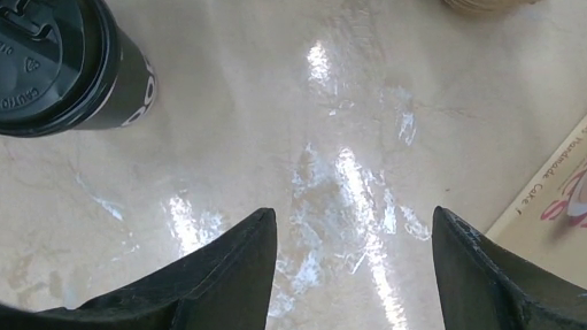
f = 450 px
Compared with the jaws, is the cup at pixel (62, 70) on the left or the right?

left

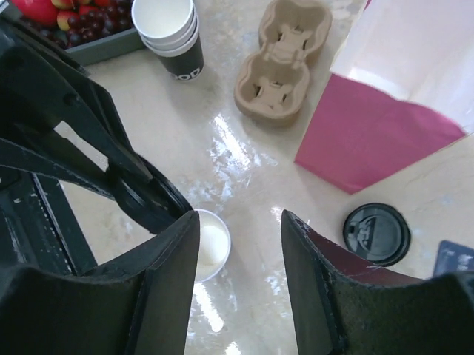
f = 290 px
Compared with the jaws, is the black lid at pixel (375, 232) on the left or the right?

right

